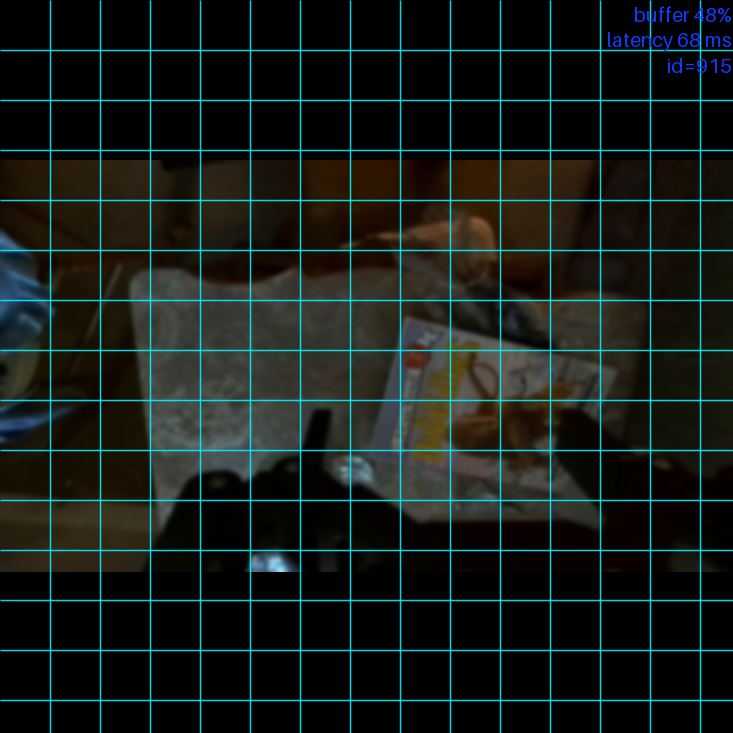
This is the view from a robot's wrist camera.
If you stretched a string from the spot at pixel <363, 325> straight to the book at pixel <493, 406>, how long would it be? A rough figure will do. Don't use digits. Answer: sixteen centimetres
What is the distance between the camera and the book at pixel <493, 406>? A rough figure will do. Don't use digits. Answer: forty-four centimetres
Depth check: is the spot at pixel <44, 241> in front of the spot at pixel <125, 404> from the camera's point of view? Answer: yep
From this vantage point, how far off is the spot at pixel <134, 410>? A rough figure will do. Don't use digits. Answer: one hundred twelve centimetres
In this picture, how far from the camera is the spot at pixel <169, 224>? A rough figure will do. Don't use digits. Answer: one hundred two centimetres
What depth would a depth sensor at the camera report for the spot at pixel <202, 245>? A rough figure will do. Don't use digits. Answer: one hundred three centimetres
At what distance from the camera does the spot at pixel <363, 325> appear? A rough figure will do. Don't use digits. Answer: forty-five centimetres
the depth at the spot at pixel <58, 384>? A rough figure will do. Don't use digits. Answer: eighty-five centimetres
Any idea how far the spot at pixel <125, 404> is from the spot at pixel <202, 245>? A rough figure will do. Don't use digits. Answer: forty-seven centimetres
